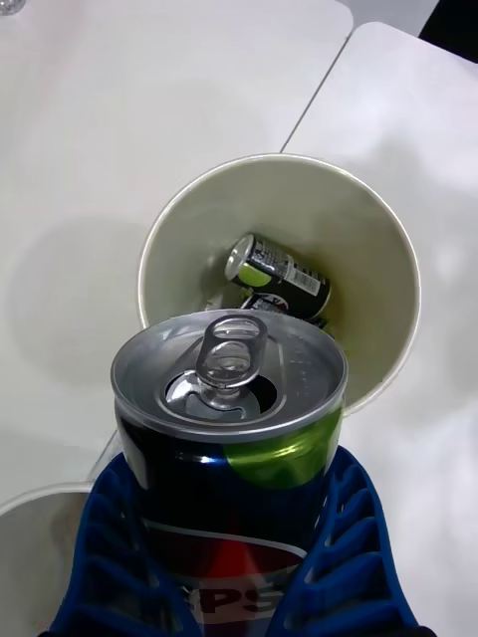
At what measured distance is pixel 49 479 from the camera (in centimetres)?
46.3

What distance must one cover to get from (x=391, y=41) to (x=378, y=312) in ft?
1.599

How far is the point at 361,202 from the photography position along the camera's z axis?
1.060ft

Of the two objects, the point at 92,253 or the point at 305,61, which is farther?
the point at 305,61

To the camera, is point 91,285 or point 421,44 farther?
point 421,44

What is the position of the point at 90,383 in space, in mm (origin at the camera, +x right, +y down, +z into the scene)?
(-182, 78, 481)

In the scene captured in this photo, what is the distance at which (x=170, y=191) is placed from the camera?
53.0cm

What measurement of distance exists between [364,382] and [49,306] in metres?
0.397

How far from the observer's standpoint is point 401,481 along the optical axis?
0.469 m

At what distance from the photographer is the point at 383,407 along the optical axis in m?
0.484

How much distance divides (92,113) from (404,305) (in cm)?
50.2

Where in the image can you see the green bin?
(382, 250)

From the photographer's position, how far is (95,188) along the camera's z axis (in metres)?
0.528

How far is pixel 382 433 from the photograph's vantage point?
0.479 meters

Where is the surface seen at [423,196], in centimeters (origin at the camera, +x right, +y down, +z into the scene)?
(25.6, -17.1, 53.4)

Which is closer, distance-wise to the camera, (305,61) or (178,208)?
(178,208)

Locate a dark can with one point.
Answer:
(231, 437)

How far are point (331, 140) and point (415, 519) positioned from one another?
1.658 feet

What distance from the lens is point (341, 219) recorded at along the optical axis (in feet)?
1.167
